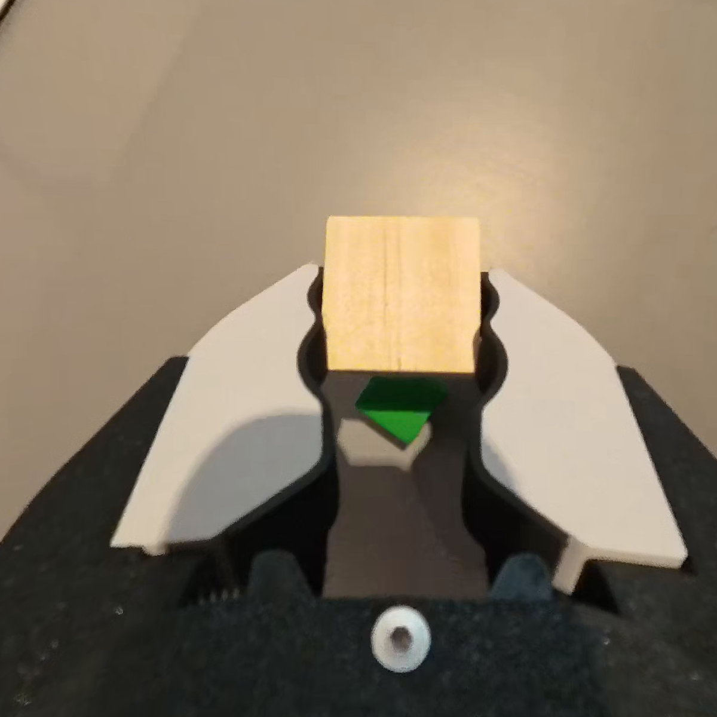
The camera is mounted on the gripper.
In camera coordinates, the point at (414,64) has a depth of 19 cm.
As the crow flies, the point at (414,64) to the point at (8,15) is 18 cm.
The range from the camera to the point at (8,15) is 22 cm.
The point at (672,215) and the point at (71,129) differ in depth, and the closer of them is the point at (672,215).
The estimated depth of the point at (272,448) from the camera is 8 cm.
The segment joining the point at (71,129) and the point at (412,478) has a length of 21 cm.
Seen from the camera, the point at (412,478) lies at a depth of 20 cm.
